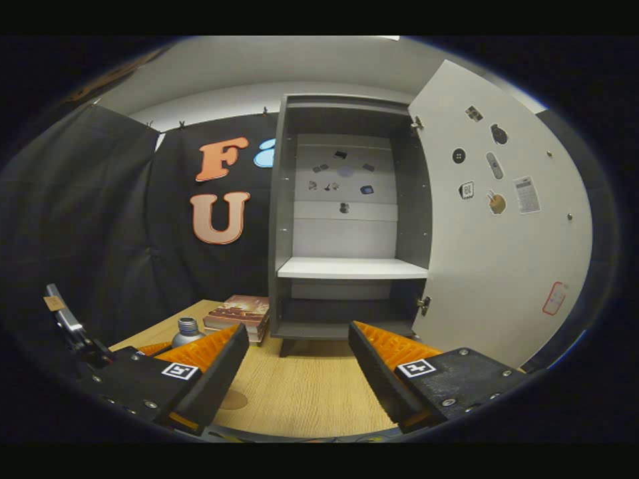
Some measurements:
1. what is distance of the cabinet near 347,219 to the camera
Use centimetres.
75.4 cm
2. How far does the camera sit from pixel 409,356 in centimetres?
9.1 cm
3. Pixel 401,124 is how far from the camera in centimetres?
60.2 cm
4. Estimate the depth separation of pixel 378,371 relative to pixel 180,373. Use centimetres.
2.8 cm
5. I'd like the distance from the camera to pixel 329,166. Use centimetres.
76.1 cm
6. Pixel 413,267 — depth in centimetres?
55.8 cm
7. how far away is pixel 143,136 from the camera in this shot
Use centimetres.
76.0 cm
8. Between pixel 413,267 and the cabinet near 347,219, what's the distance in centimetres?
30.8 cm
